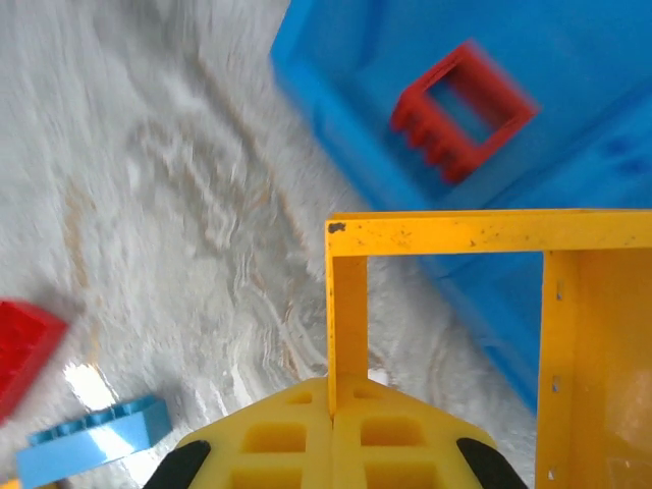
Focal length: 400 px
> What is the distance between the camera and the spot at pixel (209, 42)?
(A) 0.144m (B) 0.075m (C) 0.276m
(C) 0.276m
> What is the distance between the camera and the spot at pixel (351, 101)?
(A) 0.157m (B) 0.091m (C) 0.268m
(C) 0.268m
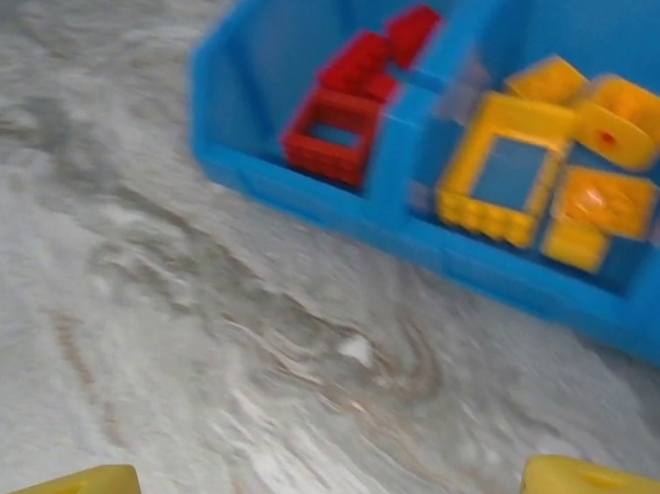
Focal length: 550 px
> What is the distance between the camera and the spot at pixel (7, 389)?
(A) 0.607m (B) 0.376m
(B) 0.376m
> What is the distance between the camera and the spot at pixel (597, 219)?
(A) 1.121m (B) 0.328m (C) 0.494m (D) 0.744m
(B) 0.328m
